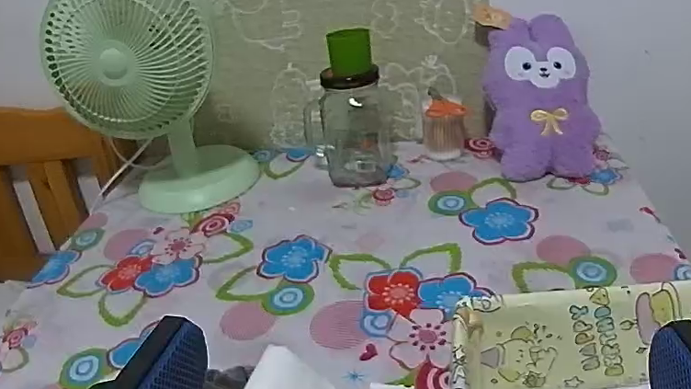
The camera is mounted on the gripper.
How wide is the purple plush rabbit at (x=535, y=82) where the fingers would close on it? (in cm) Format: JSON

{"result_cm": 11.9}

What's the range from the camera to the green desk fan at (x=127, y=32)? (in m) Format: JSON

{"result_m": 0.521}

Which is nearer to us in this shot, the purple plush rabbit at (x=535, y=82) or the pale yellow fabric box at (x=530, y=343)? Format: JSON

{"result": "pale yellow fabric box"}

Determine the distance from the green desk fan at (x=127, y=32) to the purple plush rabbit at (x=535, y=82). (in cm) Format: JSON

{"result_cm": 47.2}

